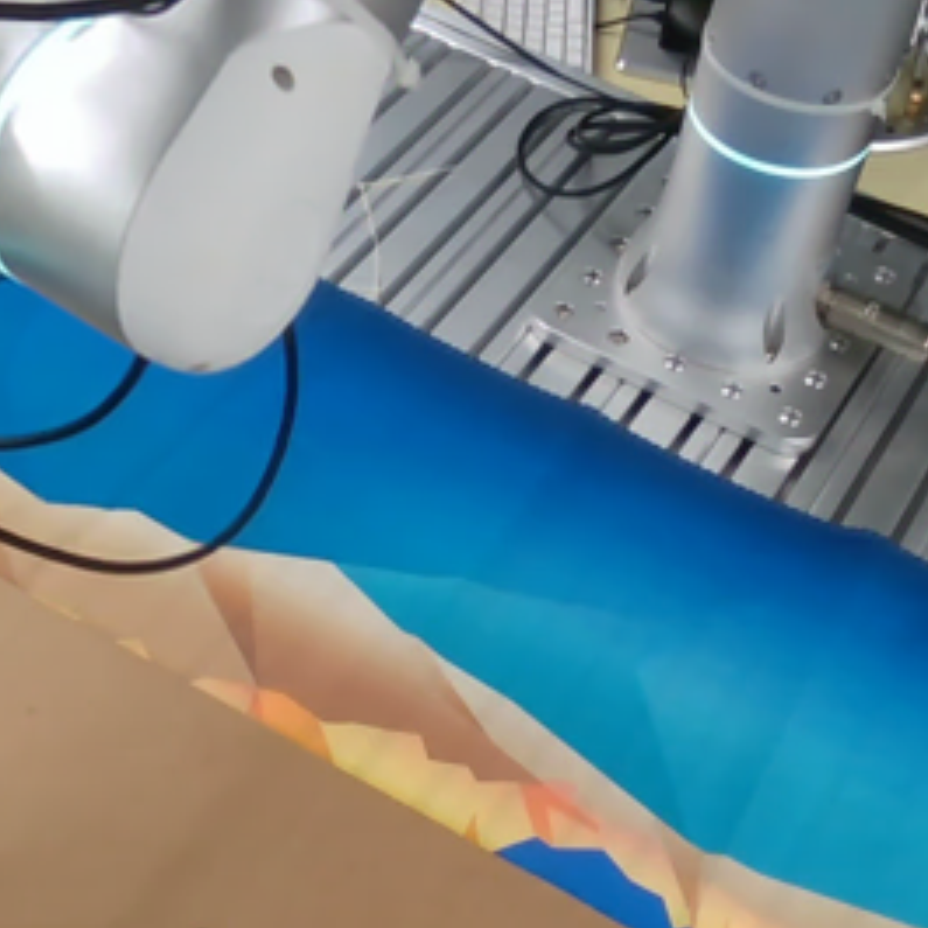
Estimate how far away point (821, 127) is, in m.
0.991
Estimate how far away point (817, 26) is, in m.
0.937
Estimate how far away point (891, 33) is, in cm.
95.1
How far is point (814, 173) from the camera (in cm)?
101.8
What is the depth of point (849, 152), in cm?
101.7
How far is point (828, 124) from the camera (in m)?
0.989
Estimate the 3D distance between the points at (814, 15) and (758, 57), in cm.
4.5
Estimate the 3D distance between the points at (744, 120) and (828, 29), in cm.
8.2
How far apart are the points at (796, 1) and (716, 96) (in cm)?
9.1
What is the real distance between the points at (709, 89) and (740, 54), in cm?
4.4
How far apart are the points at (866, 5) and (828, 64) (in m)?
0.042
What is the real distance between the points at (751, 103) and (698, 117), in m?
0.055
